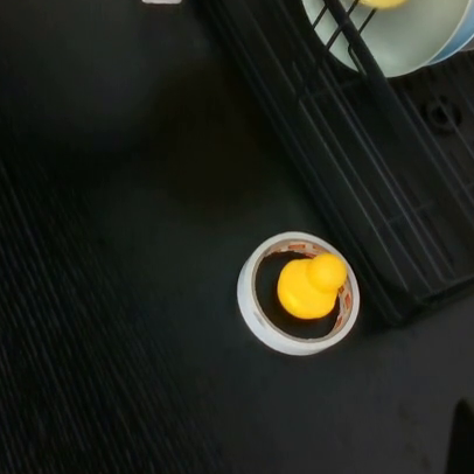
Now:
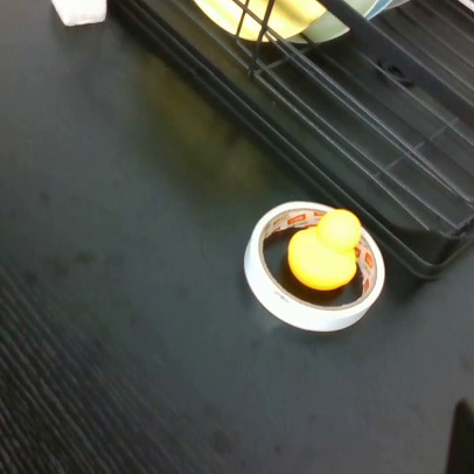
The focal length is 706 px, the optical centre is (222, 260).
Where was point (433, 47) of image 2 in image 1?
out of view
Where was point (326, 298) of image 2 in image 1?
[300, 325]
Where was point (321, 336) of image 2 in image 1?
[285, 358]
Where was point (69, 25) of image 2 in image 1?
[146, 2]
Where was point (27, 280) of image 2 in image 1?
[50, 252]
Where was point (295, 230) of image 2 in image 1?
[293, 257]
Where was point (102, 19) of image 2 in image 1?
[178, 0]
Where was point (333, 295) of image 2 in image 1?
[307, 324]
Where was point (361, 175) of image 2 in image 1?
[366, 219]
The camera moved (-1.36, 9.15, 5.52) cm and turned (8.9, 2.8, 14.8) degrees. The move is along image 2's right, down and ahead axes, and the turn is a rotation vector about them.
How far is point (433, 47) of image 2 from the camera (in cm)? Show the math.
Match in image 1: out of view, so can't triangulate
Depth by eye ≈ 63.6 cm
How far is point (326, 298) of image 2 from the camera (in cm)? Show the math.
Match in image 1: (300, 325)
Lens distortion: small
Without the rotation = (300, 325) rotated by (-8.9, -2.8, -14.8) degrees = (296, 418)
Disparity in y = 418 - 298 = 120 px
Pixels from centre = 418 - 260 = 158 px
Depth = (focal length * move down - pixels from centre * move ahead) / disparity = (706 * 9.15 - 158 * 5.52) / 120 = (6459.9 - 872.16) / 120 = 5587.74 / 120 = 46.6 cm
